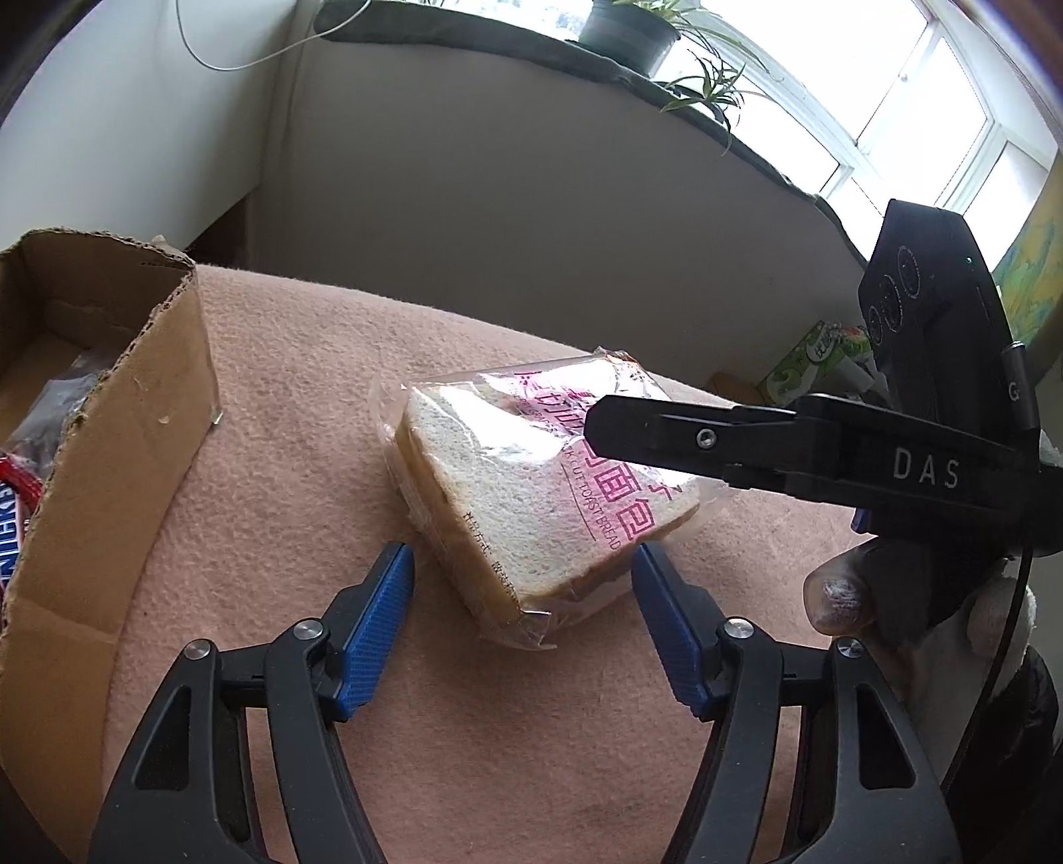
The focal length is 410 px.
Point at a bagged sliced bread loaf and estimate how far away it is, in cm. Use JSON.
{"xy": [537, 526], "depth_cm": 11.2}
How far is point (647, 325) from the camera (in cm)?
73.7
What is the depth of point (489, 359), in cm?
19.8
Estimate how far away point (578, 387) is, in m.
0.16
